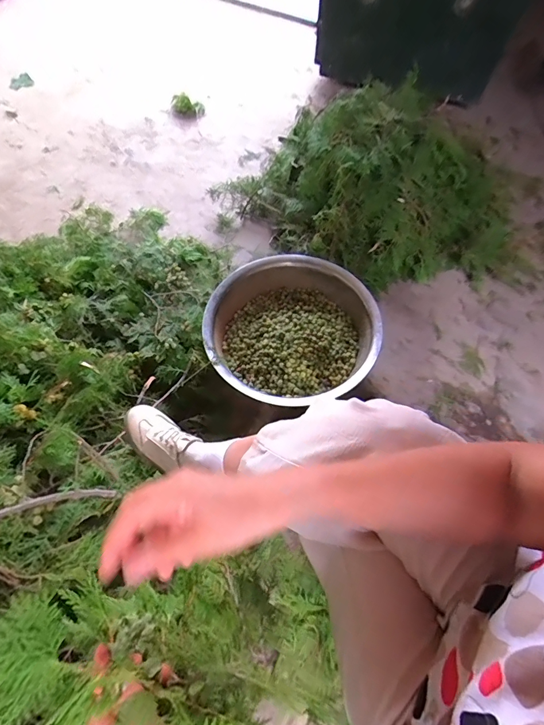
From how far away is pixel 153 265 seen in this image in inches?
44.60

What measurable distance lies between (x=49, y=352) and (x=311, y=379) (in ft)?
1.93

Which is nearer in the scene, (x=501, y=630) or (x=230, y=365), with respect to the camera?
(x=501, y=630)

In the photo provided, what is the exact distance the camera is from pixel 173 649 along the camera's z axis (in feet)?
1.13

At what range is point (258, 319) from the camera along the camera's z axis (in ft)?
3.54

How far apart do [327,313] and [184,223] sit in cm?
62.6

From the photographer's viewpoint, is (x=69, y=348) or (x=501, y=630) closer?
(x=501, y=630)

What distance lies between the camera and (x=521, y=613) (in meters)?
0.29

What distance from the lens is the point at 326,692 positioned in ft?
2.39

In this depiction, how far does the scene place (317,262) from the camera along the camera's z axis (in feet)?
3.48

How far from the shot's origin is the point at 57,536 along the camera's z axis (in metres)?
0.62

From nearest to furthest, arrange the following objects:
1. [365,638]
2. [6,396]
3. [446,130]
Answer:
1. [365,638]
2. [6,396]
3. [446,130]

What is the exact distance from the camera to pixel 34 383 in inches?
28.39

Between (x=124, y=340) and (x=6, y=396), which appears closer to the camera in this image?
(x=6, y=396)

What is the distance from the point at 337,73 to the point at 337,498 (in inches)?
70.54

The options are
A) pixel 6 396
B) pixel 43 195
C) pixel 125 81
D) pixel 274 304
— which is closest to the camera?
pixel 6 396

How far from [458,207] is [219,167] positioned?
0.90 meters

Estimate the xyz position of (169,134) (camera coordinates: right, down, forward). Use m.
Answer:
(-0.420, -0.935, 1.583)

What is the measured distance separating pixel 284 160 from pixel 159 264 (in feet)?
1.89

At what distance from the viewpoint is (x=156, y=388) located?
93.2cm

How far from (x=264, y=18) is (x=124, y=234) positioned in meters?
1.37

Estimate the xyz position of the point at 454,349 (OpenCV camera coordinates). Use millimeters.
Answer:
(519, -37, 1097)

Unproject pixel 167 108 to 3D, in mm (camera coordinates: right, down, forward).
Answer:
(-438, -1061, 1614)
